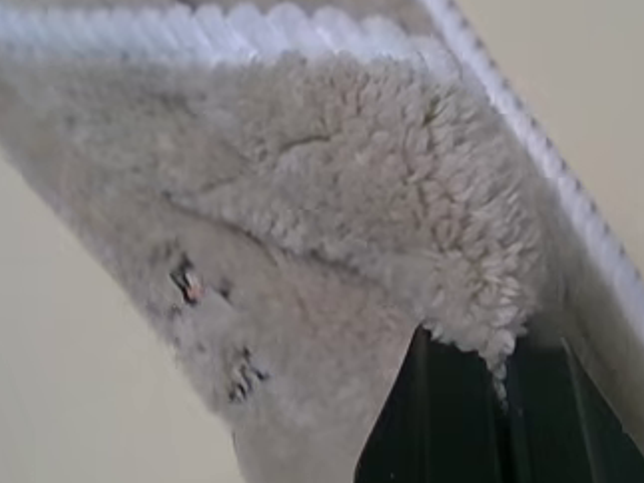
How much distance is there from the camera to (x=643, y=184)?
16.6 centimetres

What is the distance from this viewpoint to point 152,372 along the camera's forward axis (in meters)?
0.195

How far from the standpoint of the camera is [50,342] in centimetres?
20.5

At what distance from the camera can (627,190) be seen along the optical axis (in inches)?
6.56

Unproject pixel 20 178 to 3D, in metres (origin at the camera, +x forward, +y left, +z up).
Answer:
(0.210, 0.075, 0.016)

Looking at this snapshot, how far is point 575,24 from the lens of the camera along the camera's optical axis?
0.571 feet

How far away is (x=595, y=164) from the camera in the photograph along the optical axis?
168 mm

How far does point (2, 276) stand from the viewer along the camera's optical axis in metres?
0.210

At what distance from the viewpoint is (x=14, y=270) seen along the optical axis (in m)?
0.209

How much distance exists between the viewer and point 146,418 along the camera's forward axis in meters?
0.195
